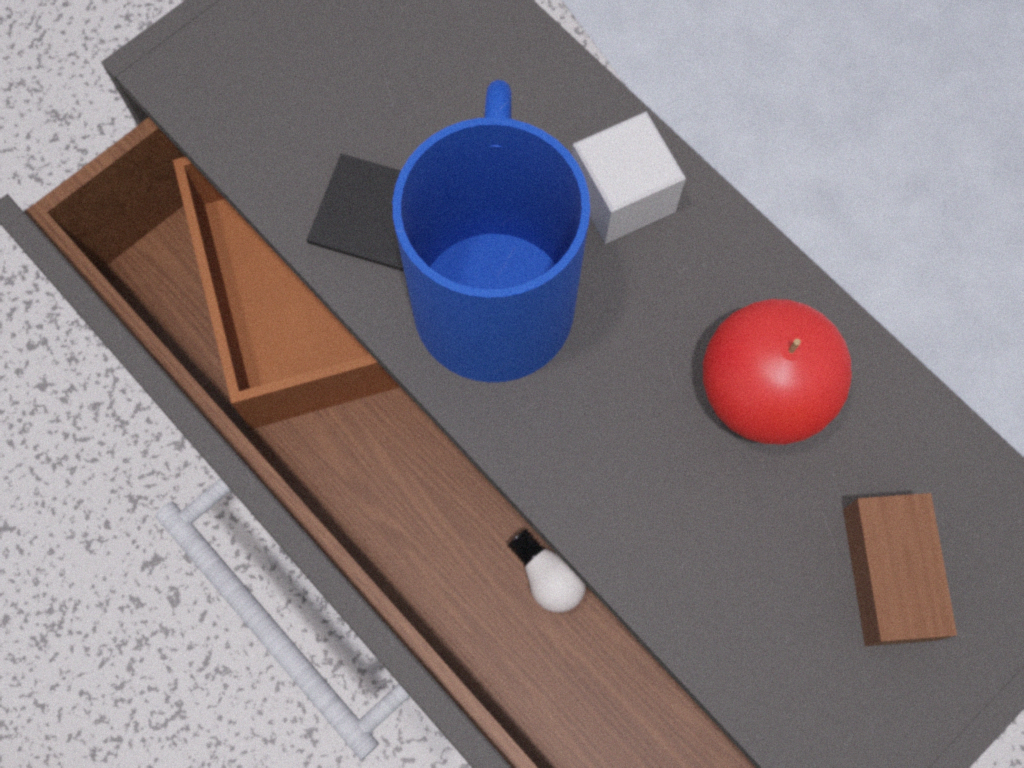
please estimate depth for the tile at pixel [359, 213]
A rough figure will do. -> The scene depth at the tile at pixel [359, 213] is 545 mm.
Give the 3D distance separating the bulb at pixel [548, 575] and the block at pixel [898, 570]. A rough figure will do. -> The segment joining the bulb at pixel [548, 575] and the block at pixel [898, 570] has a length of 171 mm.
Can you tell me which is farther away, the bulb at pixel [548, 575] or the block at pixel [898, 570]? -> Between the bulb at pixel [548, 575] and the block at pixel [898, 570], the one lying at greater depth is the bulb.
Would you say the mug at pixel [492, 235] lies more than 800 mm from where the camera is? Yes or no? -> no
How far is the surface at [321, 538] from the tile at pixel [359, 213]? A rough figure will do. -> The direct distance between the surface at [321, 538] and the tile at pixel [359, 213] works out to 147 mm.
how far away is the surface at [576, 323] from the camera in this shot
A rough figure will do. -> The camera sees the surface at [576, 323] at a depth of 534 mm.
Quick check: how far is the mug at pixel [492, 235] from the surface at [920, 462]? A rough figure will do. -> The surface at [920, 462] lies at a distance from the mug at pixel [492, 235] of about 211 mm.
